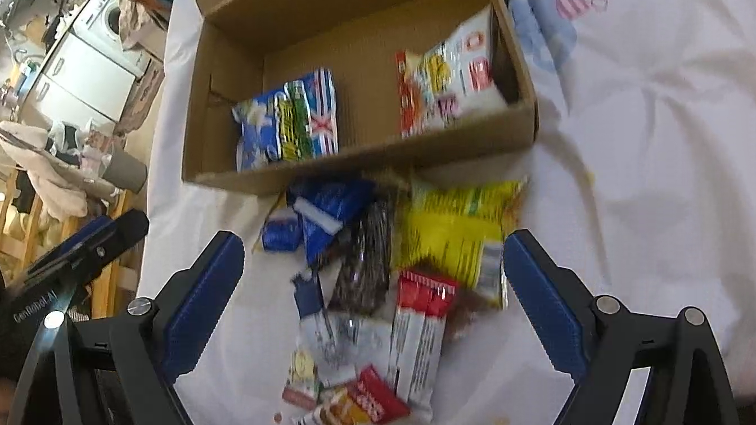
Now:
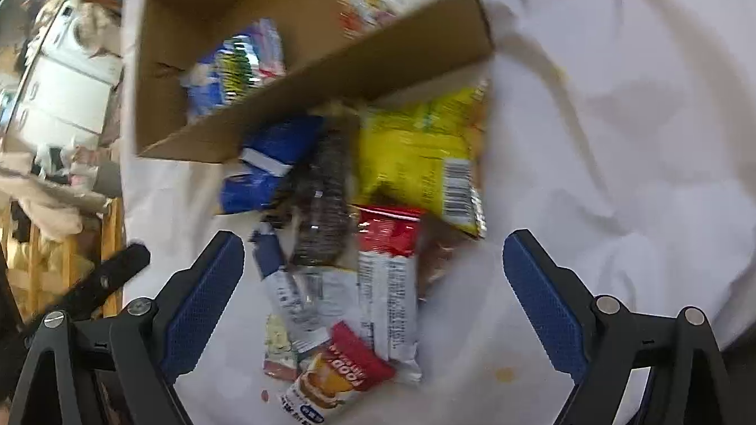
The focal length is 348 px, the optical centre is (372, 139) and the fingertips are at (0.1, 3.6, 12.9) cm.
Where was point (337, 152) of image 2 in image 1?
[385, 217]
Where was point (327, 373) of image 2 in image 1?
[350, 406]
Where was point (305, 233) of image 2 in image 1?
[346, 283]
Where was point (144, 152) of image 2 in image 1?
[190, 179]
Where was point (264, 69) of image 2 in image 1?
[319, 121]
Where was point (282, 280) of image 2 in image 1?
[321, 323]
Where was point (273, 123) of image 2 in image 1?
[327, 180]
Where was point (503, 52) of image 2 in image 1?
[544, 145]
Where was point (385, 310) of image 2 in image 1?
[412, 359]
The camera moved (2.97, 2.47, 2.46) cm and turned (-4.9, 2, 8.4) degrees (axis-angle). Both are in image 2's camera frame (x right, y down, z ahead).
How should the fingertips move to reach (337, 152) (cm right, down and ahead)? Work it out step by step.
Match in image 1: (385, 217)
Lens distortion: small
With the camera's turn undone = (385, 217) rotated by (4.9, -2, -8.4) degrees = (382, 184)
Disparity in x = 382 - 337 = 45 px
Pixels from centre = 382 - 372 = 10 px
Depth = (focal length * move right - pixels from centre * move ahead) / disparity = (348 * 2.97 - 10 * 2.46) / 45 = (1033.56 - 24.6) / 45 = 1008.96 / 45 = 22.4 cm
Right of the camera = (x - centre x) * depth / focal length = (337 - 372) * 22.4 / 348 = -2.3 cm
Down from the camera = (y - centre y) * depth / focal length = (152 - 139) * 22.4 / 348 = 0.8 cm
From the fingertips = (right, down, depth) - fingertips = (-2.3, 0.8, 22.4) - (0.1, 3.6, 12.9) = (-2.4, -2.8, 9.5) cm
Would closing now pinch that exact spot? no
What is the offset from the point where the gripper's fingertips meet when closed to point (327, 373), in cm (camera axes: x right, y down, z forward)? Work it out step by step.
Match in image 1: (350, 406)
Lens distortion: too large to triangulate
Estimated depth ~ 16.7 cm
Right of the camera ~ -2.6 cm
Down from the camera ~ 13.5 cm
From the fingertips = (right, down, depth) - fingertips = (-2.6, 13.5, 16.7) - (0.1, 3.6, 12.9) = (-2.7, 9.9, 3.8) cm
Would closing now pinch that exact spot? no
